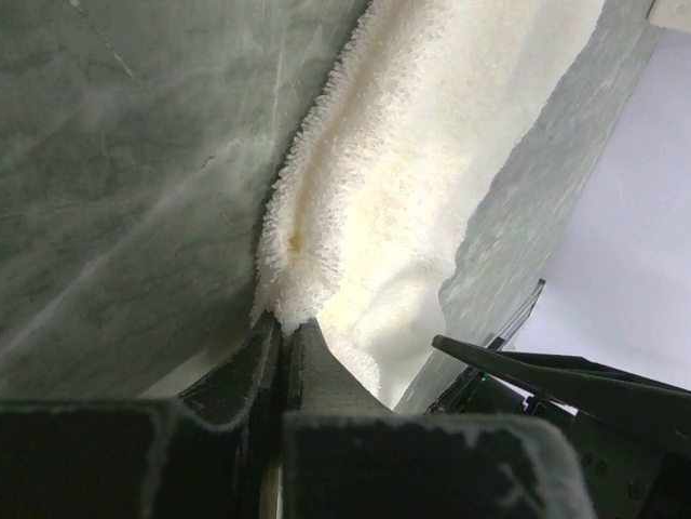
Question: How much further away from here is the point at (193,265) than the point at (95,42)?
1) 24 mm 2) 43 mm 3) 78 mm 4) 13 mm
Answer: 2) 43 mm

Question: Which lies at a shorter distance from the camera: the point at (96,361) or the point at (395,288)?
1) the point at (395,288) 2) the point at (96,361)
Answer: 2) the point at (96,361)

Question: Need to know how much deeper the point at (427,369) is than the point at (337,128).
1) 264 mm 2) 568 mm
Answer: 1) 264 mm

